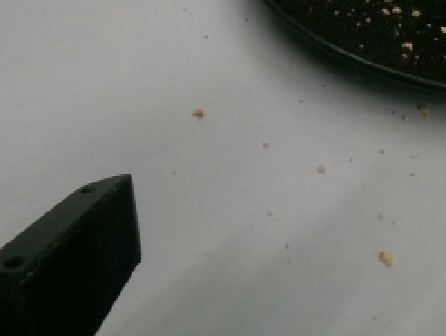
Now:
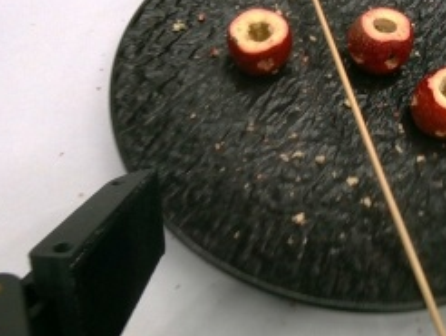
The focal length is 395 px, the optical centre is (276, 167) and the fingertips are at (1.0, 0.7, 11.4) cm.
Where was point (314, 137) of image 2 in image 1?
[408, 1]
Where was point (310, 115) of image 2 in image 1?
out of view
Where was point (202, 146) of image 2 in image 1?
out of view
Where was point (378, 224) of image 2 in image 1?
out of view
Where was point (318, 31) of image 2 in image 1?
out of view
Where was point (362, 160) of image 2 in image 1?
out of view
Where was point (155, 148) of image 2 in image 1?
out of view
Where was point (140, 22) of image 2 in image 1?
out of view
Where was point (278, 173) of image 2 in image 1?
[383, 20]
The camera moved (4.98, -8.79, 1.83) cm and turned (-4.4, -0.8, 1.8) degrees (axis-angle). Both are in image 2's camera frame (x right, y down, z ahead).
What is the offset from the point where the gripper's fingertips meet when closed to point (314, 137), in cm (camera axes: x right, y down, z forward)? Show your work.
Same point in image 1: (408, 1)
Lens distortion: small
Corrected for the turn = (408, 1) rotated by (4.4, 0.8, -1.8) degrees = (413, -41)
Disparity in y = -41 - 137 = -178 px
Pixels from centre = -41 - 167 = -208 px
Depth = (focal length × move down - pixels from centre × move ahead) / disparity = (395 × (-8.79) - (-208) × 1.83) / (-178) = (-3472.05 - (-380.64)) / (-178) = -3091.41 / (-178) = 17.4 cm
Right of the camera = (x - centre x) × depth / focal length = (314 - 276) × 17.4 / 395 = 1.7 cm
Down from the camera = (y - centre y) × depth / focal length = (137 - 167) × 17.4 / 395 = -1.3 cm
Offset = (right, down, depth) - fingertips = (1.7, -1.3, 17.4) - (1.0, 0.7, 11.4) = (0.7, -2.0, 6.0) cm
Between the fingers? no
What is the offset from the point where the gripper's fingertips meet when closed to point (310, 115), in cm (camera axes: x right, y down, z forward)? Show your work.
Same point in image 1: out of view, so can't triangulate
Depth ≈ 17.8 cm
Right of the camera = (x - centre x) × depth / focal length = (310 - 276) × 17.8 / 395 = 1.5 cm
Down from the camera = (y - centre y) × depth / focal length = (115 - 167) × 17.8 / 395 = -2.3 cm
Offset = (right, down, depth) - fingertips = (1.5, -2.3, 17.8) - (1.0, 0.7, 11.4) = (0.5, -3.0, 6.4) cm
Between the fingers? no
